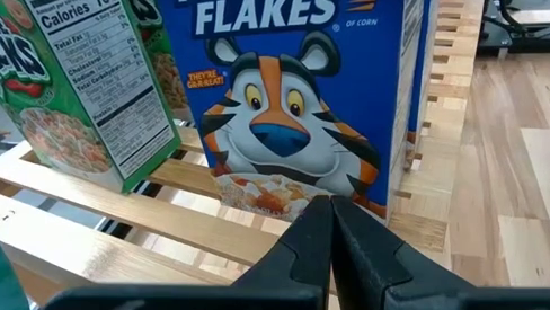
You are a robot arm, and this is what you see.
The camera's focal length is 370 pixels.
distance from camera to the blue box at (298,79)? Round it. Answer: approximately 10 cm
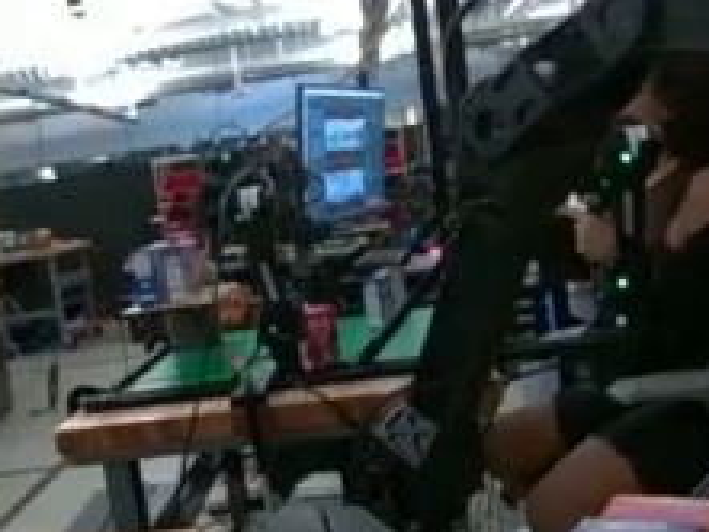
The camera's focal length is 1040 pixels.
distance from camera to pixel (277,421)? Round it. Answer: approximately 173 cm
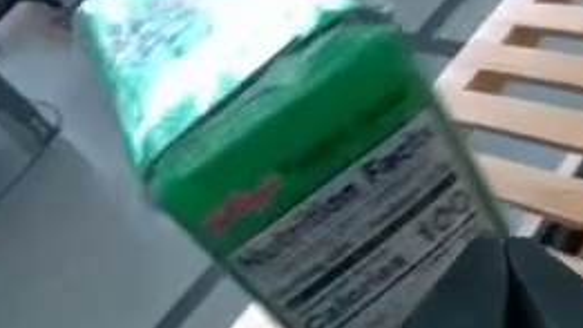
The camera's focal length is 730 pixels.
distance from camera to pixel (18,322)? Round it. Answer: approximately 219 cm
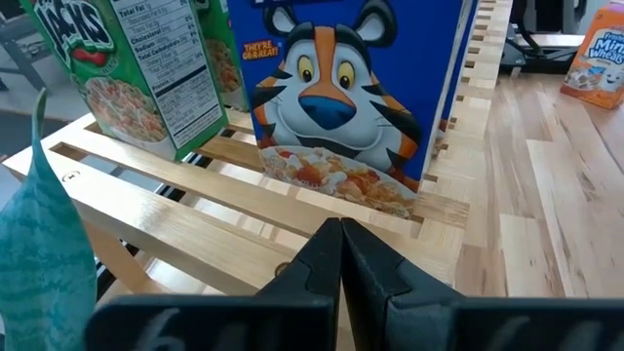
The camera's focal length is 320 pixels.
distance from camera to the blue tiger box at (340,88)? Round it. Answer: approximately 10 cm
